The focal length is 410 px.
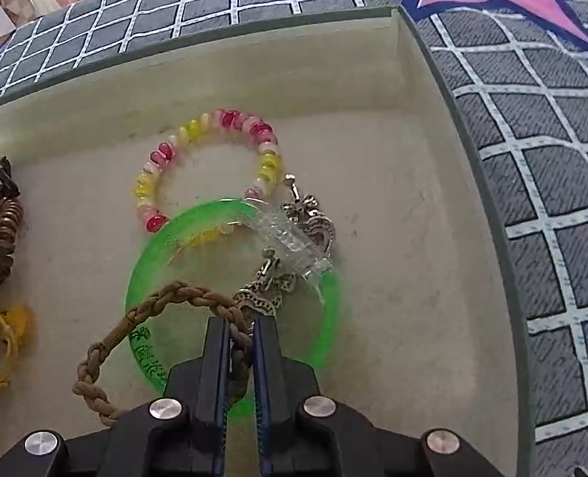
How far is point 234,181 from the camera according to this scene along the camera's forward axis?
173 millimetres

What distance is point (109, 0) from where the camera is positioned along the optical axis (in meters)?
0.305

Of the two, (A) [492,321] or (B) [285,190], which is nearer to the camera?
(A) [492,321]

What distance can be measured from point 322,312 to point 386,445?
0.069m

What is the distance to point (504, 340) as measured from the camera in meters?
0.107

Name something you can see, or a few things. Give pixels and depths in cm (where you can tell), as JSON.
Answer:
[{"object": "clear clip", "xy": [300, 247]}, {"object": "brown coil bracelet", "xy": [2, 227]}, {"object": "green bangle", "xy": [182, 227]}, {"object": "braided tan cord bracelet", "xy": [143, 312]}, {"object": "cream tray", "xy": [187, 48], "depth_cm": 18.8}, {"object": "silver crown charm", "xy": [264, 296], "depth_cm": 14.1}]

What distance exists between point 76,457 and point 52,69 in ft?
1.030

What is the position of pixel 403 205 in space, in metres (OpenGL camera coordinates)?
(0.044, 0.013, -0.159)

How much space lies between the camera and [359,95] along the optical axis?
0.624ft

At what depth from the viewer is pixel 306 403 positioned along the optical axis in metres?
0.078

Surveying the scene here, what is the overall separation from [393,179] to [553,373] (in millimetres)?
102

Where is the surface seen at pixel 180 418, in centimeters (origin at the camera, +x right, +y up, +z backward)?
(-2.1, -3.6, -7.1)

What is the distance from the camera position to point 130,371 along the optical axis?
0.139 metres

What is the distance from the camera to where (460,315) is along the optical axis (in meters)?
0.136

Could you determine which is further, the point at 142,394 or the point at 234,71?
the point at 234,71

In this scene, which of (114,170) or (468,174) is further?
(114,170)

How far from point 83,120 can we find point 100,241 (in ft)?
0.291

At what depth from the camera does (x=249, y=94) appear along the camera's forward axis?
0.198 m
